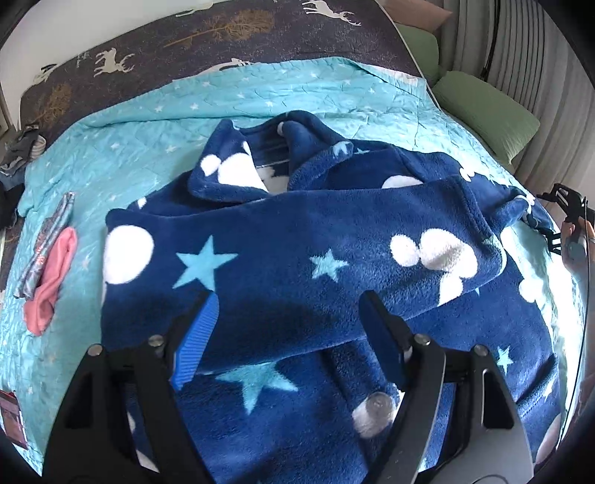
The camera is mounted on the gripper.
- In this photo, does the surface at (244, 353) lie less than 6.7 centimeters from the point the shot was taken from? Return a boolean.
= false
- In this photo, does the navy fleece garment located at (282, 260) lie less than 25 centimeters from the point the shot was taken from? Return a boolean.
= true
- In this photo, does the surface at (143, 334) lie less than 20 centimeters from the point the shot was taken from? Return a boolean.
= true
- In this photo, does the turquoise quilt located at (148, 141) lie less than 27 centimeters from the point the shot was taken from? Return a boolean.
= false
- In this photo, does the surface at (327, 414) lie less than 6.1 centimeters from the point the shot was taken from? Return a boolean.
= false
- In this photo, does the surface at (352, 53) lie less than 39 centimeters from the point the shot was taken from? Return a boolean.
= false
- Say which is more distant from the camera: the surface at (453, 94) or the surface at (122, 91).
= surface at (453, 94)
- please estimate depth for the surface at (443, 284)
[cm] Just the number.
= 14
